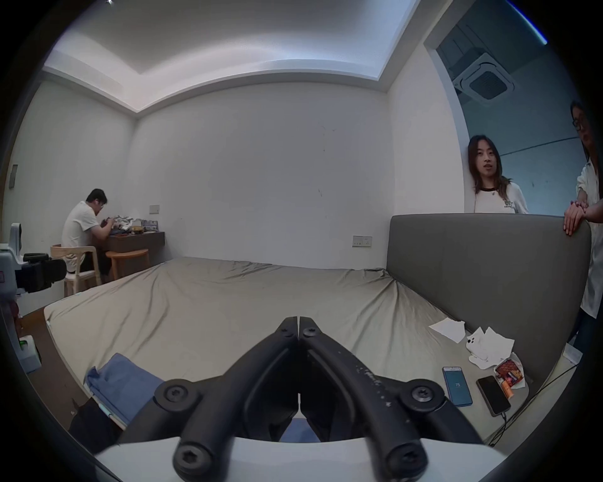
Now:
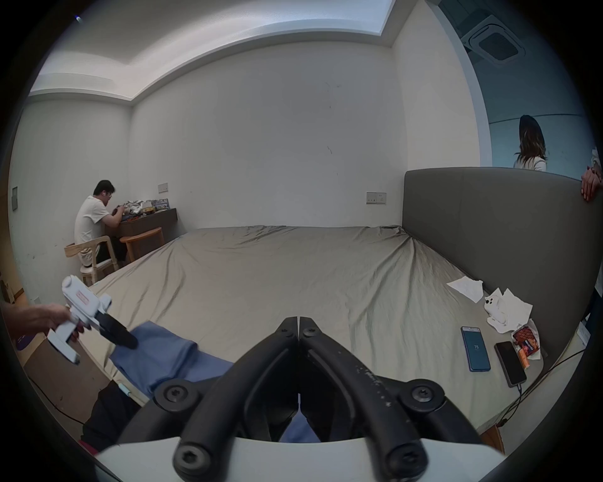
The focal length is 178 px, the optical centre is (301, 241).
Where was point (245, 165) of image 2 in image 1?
[237, 200]
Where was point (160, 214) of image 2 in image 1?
[149, 235]
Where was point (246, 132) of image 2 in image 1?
[242, 167]
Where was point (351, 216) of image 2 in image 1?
[337, 258]
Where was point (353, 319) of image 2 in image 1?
hidden
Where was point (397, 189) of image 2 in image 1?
[382, 233]
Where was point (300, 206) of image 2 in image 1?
[287, 245]
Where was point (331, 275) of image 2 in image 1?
[315, 318]
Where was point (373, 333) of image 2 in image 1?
hidden
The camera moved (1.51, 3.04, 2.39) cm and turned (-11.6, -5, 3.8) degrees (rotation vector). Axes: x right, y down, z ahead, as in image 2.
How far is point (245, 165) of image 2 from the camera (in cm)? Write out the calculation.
Match in image 1: (237, 200)
Lens distortion: too large to triangulate
Depth ≈ 141.0 cm
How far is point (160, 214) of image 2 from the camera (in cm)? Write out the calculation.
Match in image 1: (149, 235)
Lens distortion: too large to triangulate
Depth ≈ 139.7 cm
